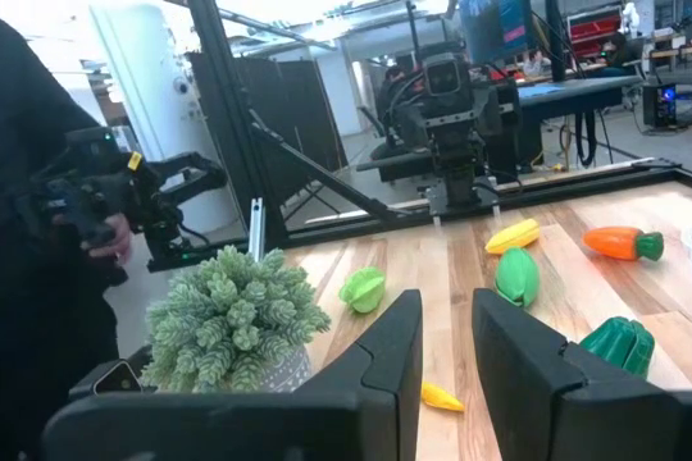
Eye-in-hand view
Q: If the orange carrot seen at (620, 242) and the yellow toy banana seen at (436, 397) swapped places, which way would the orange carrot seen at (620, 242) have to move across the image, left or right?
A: left
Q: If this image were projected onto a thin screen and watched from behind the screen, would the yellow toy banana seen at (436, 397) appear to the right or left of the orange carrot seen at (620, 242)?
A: right
